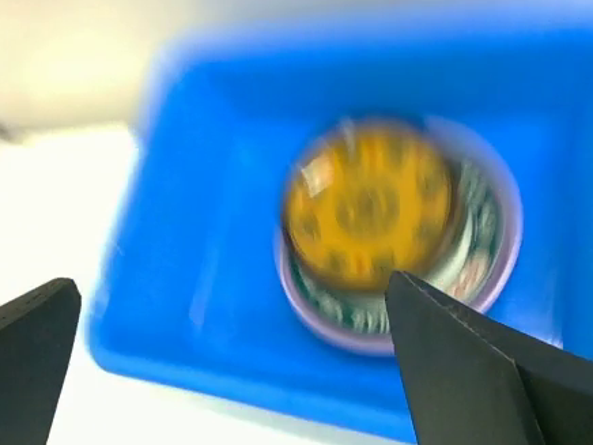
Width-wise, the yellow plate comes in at fourteen centimetres.
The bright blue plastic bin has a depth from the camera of forty-one centimetres.
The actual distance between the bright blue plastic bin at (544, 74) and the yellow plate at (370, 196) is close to sixteen centimetres.
